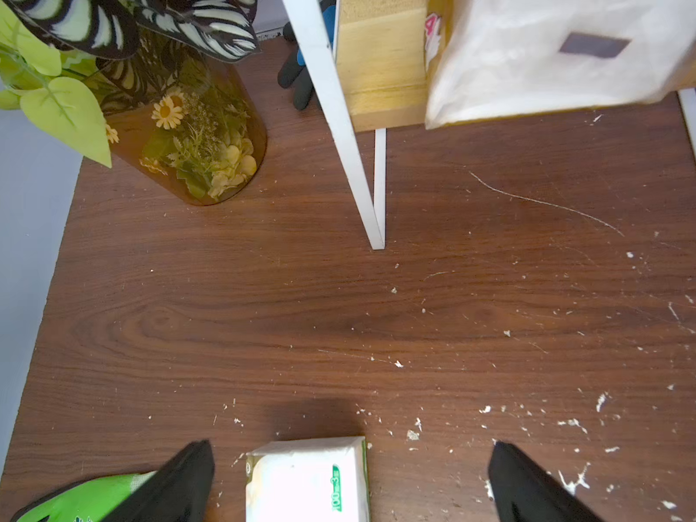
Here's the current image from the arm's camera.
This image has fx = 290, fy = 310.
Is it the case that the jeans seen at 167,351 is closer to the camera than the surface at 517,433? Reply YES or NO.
I can't spot any jeans.

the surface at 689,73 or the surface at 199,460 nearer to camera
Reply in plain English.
The surface at 199,460 is in front.

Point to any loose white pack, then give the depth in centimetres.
307,481, 19.8 cm

